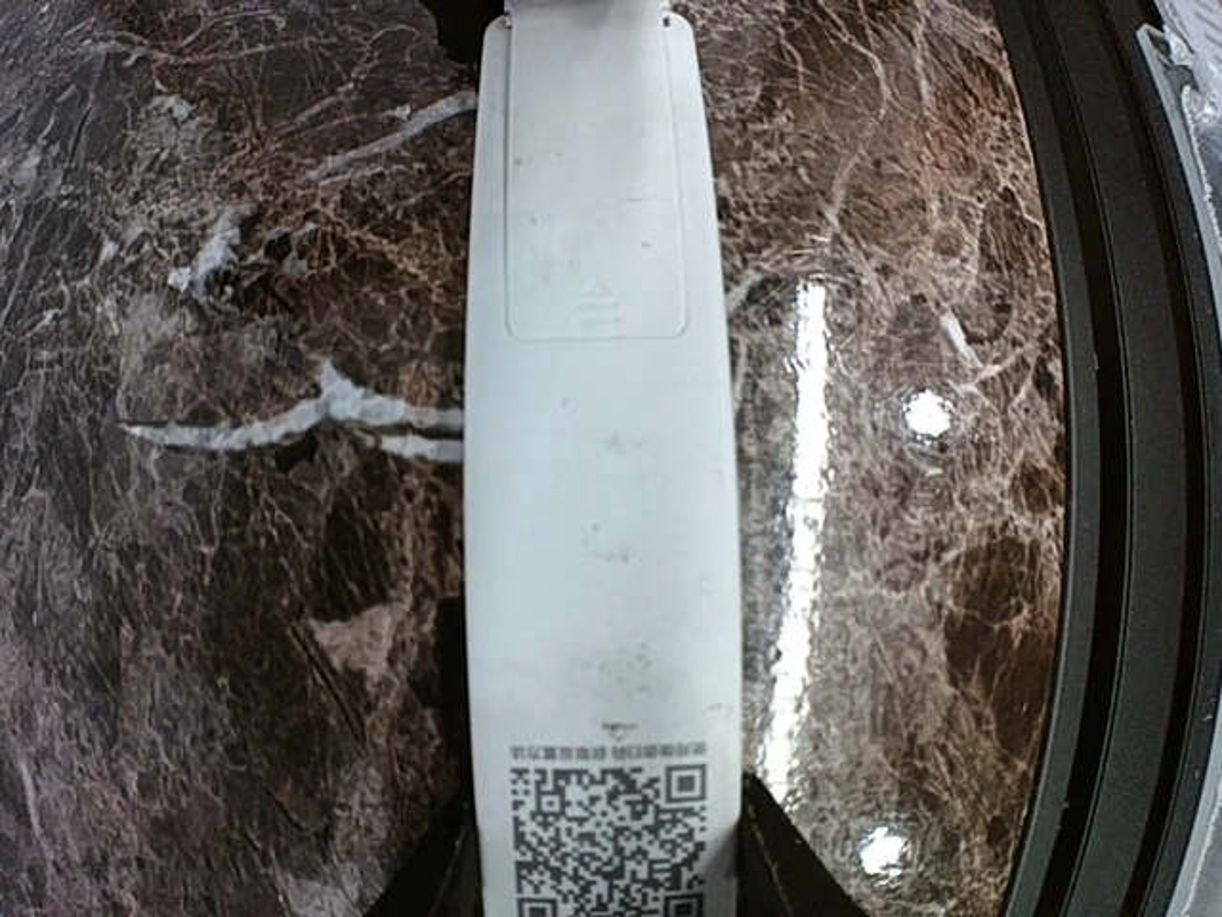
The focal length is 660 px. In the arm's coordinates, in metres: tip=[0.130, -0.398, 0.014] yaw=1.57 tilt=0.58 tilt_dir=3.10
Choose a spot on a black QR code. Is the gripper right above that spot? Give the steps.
Black QR code: at (608, 839)
Where the gripper would land: (610, 808)
Offset right in the image ≈ -0.001 m
Offset up in the image ≈ 0.003 m
Image right, in the arm's axes = (cos(yaw), sin(yaw)) = (cos(1.57), sin(1.57)) = (0.001, 1.000)
Image up, in the arm's axes = (-sin(yaw), cos(yaw)) = (-1.000, 0.001)
Move = offset right * image right + offset up * image up = -0.001 * (0.001, 1.000) + 0.003 * (-1.000, 0.001) = (-0.003, -0.001) m
New position = tip + move = (0.130, -0.398) + (-0.003, -0.001) = (0.127, -0.399) m
Length of the move = sqrt((-0.003)^2 + (-0.001)^2) = 0.003 m
Lined up (within 0.02 m)? 0.003 < 0.02, so yes
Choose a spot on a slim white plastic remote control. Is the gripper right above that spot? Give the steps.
Slim white plastic remote control: at (604, 629)
Where the gripper would land: (610, 808)
Offset right in the image ≈ -0.001 m
Offset up in the image ≈ 0.031 m
Image right, in the arm's axes = (cos(yaw), sin(yaw)) = (cos(1.57), sin(1.57)) = (0.001, 1.000)
Image up, in the arm's axes = (-sin(yaw), cos(yaw)) = (-1.000, 0.001)
Move = offset right * image right + offset up * image up = -0.001 * (0.001, 1.000) + 0.031 * (-1.000, 0.001) = (-0.031, -0.001) m
New position = tip + move = (0.130, -0.398) + (-0.031, -0.001) = (0.099, -0.399) m
Length of the move = sqrt((-0.031)^2 + (-0.001)^2) = 0.031 m
Lined up (within 0.02 m)? 0.031 >= 0.02, so no
